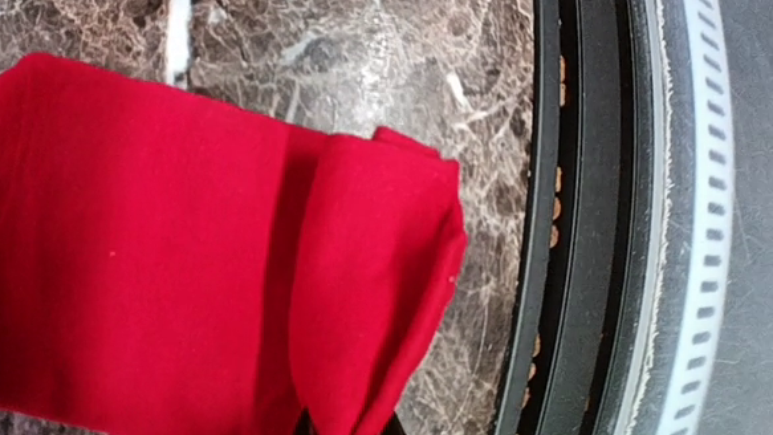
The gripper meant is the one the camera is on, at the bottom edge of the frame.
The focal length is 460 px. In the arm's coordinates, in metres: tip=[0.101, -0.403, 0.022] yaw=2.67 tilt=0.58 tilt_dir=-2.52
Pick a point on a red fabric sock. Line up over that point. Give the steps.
Red fabric sock: at (165, 267)
Where the gripper would land: (332, 397)
Error right in the image: about -0.036 m
Error up in the image: about 0.034 m
Image right, in the arm's axes = (cos(yaw), sin(yaw)) = (cos(2.67), sin(2.67)) = (-0.891, 0.454)
Image up, in the arm's axes = (-sin(yaw), cos(yaw)) = (-0.454, -0.891)
Move = error right * image right + error up * image up = -0.036 * (-0.891, 0.454) + 0.034 * (-0.454, -0.891) = (0.017, -0.047) m
Goal = tip + move = (0.101, -0.403) + (0.017, -0.047) = (0.118, -0.450) m
Distance to move = sqrt(0.017^2 + (-0.047)^2) = 0.050 m
Lined up before the move (within 0.02 m)? 0.050 >= 0.02, so no
